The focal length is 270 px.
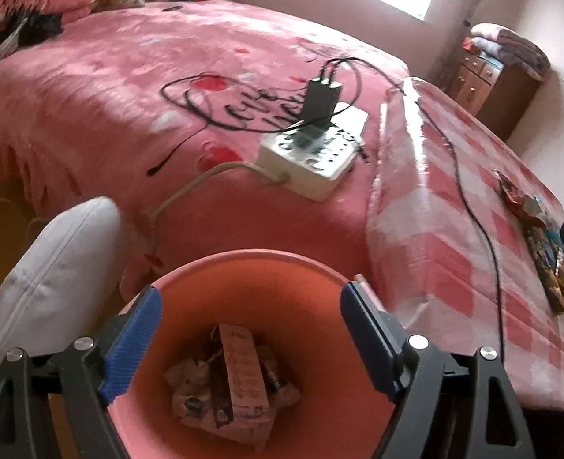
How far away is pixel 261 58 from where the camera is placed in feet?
1.95

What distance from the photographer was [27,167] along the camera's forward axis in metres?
0.39

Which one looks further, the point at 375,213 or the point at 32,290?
the point at 375,213

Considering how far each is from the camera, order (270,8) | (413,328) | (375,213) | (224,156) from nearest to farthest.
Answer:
(413,328) → (375,213) → (224,156) → (270,8)

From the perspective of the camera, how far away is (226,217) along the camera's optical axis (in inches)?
11.44

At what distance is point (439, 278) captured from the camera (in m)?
0.16

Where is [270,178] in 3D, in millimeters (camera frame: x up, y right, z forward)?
(55, -12, 291)

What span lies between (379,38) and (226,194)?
2.65 meters

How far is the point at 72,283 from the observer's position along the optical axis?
205mm

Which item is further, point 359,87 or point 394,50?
point 394,50

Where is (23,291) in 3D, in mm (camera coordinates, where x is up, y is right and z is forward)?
(-59, -218, 148)

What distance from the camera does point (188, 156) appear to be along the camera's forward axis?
0.30 meters

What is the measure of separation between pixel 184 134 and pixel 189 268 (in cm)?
21.0

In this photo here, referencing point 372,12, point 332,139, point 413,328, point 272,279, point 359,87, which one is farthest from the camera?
point 372,12

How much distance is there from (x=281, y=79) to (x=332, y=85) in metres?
0.25

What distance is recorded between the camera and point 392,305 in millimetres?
180

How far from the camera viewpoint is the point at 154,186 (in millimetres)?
298

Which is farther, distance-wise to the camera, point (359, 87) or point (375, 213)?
point (359, 87)

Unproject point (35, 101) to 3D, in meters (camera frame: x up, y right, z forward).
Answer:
(0.256, -0.489, 0.326)

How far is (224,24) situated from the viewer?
0.76 metres

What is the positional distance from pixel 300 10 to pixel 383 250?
9.207ft

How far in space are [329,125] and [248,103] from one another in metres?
0.15

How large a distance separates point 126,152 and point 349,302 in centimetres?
33.4
